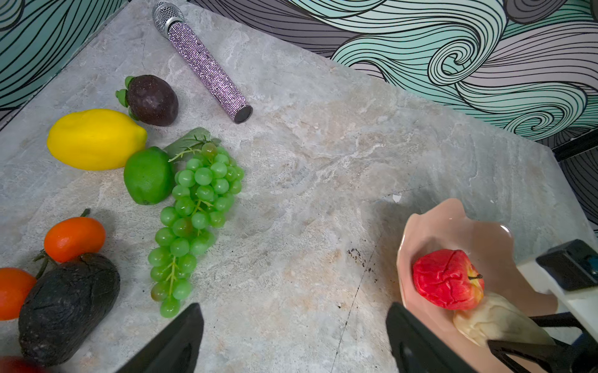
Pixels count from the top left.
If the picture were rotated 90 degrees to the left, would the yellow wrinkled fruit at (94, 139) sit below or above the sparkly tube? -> below
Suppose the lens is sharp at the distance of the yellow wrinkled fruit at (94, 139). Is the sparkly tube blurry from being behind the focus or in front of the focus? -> behind the focus
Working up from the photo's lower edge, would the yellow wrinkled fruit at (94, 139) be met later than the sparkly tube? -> no
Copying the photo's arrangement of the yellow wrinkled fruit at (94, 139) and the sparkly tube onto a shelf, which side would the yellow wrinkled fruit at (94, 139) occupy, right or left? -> left
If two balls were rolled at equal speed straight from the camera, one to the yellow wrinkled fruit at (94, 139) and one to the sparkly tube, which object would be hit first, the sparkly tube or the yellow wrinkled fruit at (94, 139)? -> the yellow wrinkled fruit
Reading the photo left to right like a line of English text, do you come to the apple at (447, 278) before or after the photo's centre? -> after
